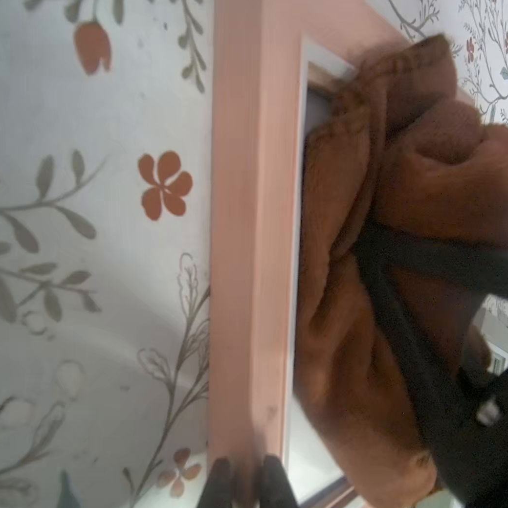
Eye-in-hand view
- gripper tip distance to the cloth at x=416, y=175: 10 centimeters.
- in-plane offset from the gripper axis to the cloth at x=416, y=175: 5 centimeters right; 7 centimeters up.
